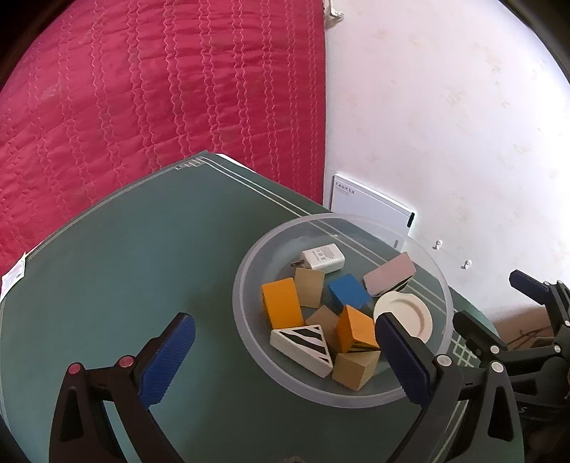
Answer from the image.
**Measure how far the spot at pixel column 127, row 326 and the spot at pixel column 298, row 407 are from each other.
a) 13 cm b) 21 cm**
b

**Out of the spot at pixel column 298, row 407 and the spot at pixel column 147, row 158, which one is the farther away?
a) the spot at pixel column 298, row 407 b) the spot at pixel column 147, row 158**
b

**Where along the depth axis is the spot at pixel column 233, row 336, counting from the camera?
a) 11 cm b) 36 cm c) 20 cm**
c

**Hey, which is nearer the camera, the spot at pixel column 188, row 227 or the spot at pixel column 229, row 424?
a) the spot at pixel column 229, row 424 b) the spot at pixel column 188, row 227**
a

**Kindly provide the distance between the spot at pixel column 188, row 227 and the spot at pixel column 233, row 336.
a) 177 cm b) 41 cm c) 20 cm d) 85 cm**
c

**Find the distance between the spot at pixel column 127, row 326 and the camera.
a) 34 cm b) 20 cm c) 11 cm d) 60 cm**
b

